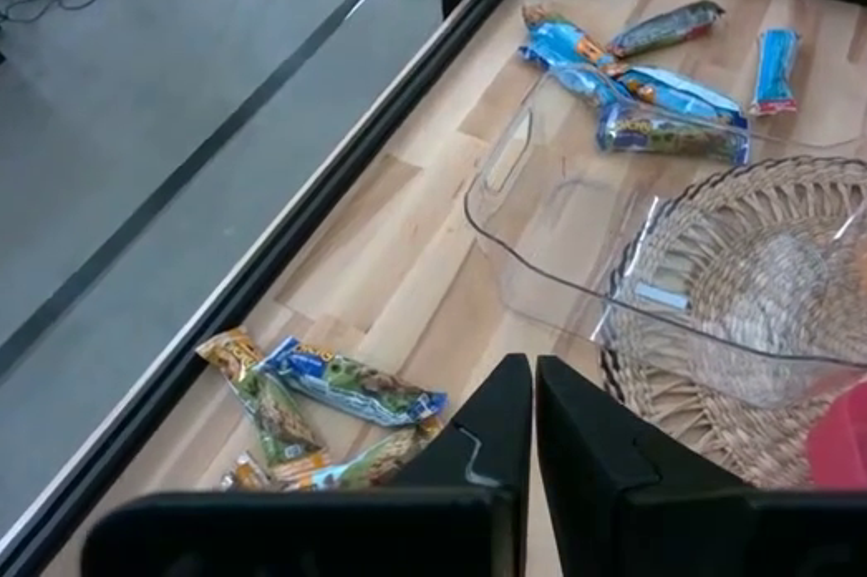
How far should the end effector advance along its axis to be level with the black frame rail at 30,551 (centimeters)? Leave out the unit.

16.2

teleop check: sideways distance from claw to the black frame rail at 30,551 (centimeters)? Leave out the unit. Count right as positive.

-29.7

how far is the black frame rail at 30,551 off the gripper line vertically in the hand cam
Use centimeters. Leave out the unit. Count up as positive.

-21.9

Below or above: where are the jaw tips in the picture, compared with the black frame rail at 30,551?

above

